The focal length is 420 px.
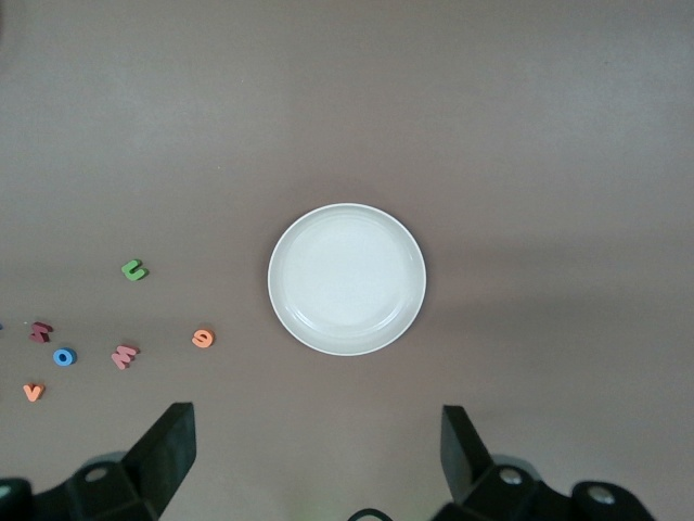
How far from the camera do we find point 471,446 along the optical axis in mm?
118

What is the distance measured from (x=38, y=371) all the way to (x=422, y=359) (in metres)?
0.535

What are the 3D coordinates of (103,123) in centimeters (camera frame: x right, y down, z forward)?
(-29.9, -16.9, 50.6)

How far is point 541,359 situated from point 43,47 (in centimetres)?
74.0

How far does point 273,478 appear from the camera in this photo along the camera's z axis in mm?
623

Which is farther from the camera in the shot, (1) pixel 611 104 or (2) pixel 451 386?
(2) pixel 451 386

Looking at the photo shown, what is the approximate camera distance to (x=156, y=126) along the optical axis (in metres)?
0.507

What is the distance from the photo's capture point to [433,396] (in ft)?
1.940

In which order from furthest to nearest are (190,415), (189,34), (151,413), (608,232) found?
(151,413), (608,232), (189,34), (190,415)

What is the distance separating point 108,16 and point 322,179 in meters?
0.307

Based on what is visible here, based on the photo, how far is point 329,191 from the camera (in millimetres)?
526

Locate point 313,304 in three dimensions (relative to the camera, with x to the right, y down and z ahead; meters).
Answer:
(-0.047, 0.056, 0.555)

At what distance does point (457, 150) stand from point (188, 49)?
1.120ft

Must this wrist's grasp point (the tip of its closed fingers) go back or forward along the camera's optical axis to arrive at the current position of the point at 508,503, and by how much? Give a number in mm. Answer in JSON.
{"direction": "back", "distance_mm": 69}

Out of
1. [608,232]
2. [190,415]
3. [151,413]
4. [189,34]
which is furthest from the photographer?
[151,413]

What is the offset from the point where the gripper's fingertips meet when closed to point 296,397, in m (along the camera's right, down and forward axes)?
(-0.064, 0.132, 0.428)

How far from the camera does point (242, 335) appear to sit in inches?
22.43

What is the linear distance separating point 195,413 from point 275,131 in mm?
406

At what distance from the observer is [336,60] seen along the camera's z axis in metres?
0.491

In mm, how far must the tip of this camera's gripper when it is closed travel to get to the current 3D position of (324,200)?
390

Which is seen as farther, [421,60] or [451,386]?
[451,386]

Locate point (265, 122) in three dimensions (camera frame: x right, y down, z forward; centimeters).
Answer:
(-10.2, -16.9, 50.6)

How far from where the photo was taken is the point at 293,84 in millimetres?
497

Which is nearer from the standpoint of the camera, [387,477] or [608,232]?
[608,232]

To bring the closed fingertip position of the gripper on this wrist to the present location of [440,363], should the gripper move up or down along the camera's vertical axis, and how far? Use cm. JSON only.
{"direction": "down", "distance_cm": 8.0}

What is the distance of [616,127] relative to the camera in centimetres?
51.0

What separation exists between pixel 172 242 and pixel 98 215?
0.099m
